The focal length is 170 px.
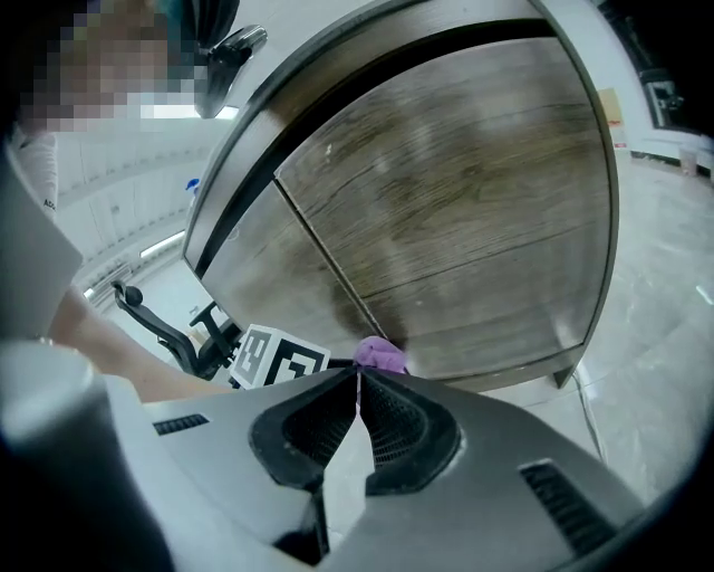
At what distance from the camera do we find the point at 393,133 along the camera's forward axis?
0.122 meters

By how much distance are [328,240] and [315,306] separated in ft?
0.398

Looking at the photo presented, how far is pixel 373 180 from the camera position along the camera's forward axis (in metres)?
0.152

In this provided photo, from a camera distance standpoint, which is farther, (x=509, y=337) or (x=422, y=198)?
(x=509, y=337)

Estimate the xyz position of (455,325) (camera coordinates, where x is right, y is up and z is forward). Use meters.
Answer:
(0.139, -0.058, 0.223)

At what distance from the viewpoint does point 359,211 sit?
0.570 ft

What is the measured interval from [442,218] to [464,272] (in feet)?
0.224

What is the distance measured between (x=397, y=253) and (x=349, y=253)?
0.058 meters

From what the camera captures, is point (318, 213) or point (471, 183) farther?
point (318, 213)

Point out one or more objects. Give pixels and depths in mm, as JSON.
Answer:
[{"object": "cloth", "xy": [382, 355], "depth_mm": 243}]

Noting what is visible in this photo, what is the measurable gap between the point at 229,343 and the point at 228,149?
1.044 m

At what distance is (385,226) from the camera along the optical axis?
175 mm

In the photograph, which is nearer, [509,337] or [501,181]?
[501,181]

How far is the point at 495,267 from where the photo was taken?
0.532 feet

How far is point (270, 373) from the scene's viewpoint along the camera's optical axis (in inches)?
5.23

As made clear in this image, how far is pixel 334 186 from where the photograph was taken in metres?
0.164

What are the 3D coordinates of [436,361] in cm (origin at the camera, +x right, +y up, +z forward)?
(14.0, -13.8, 27.8)

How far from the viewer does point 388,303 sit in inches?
9.18
